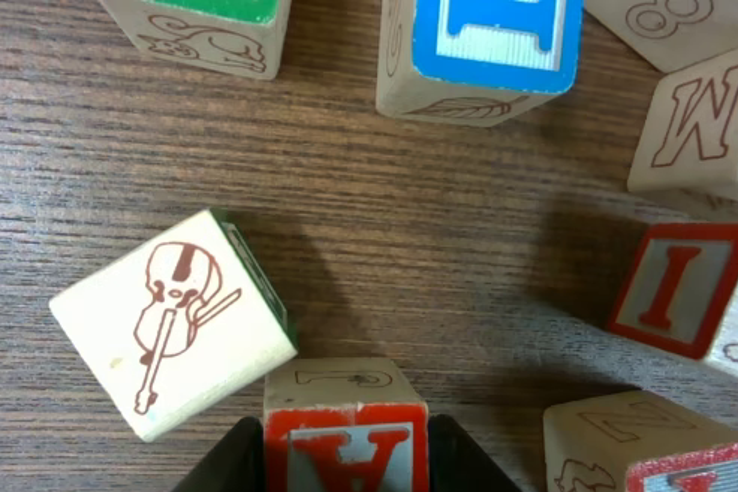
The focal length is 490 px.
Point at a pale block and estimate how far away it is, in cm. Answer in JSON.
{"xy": [178, 304], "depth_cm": 8.2}
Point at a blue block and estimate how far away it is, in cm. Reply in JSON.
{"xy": [491, 44], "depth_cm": 8.3}
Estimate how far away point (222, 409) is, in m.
0.114
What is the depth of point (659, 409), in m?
0.114
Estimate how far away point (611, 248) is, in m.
0.122
